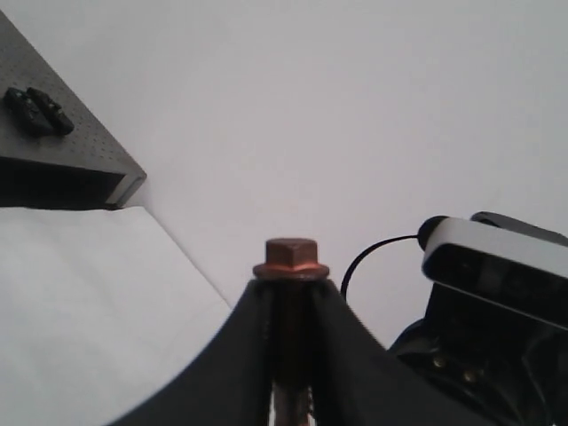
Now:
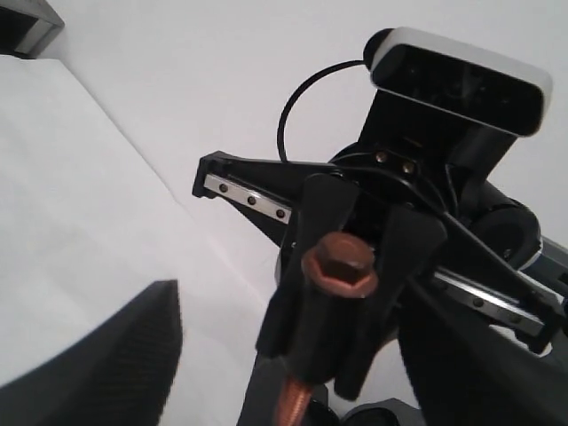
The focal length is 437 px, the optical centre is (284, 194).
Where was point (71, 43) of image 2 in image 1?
[152, 191]
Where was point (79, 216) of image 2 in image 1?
[155, 358]
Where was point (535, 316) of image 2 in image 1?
moved
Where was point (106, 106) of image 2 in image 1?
[181, 242]
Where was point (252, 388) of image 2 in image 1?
out of view
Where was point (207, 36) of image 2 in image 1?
[267, 172]
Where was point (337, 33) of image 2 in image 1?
[387, 156]
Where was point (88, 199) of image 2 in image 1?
[164, 338]
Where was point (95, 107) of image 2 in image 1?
[171, 245]
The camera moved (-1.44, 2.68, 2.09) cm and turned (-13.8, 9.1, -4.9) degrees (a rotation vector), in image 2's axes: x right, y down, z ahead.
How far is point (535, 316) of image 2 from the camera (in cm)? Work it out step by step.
Match in image 1: it moved, so can't triangulate
Depth by eye ≈ 16.0 cm
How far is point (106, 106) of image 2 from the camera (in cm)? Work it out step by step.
Match in image 1: (181, 242)
Lens distortion: small
Without the rotation = (181, 242) rotated by (13.8, -9.1, 4.9) degrees = (104, 123)
Shift in y = 123 − 106 = 17 px
Pixels from centre = 123 − 194 = -71 px
Depth = (focal length × move down − pixels from centre × move ahead) / shift = (437 × 2.68 − (-71) × 2.09) / 17 = (1171.16 − (-148.39)) / 17 = 1319.55 / 17 = 77.6 cm
